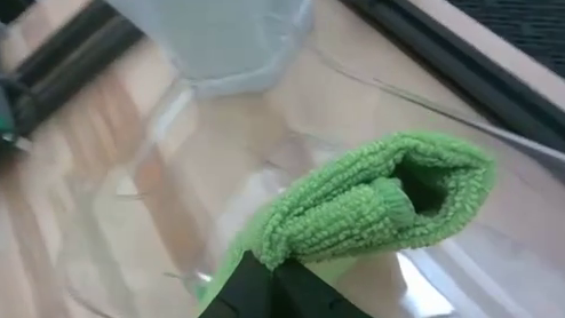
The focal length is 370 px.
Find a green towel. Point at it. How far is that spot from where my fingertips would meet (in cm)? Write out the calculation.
Where the fingertips would meet: pixel (264, 263), depth ≈ 10.9 cm
Green towel: pixel (392, 198), depth ≈ 9.4 cm
Forward = object depth - fingertip depth = 9.4 - 10.9 = -1.5 cm
Right of the fingertips ≈ 3.1 cm
Down from the fingertips ≈ -1.9 cm
Distance = √(forward² + right² + down²) = √((-1.5)² + 3.1² + (-1.9)²) = 3.9 cm
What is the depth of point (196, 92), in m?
0.323
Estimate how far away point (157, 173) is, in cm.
31.3
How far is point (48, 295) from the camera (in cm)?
31.6
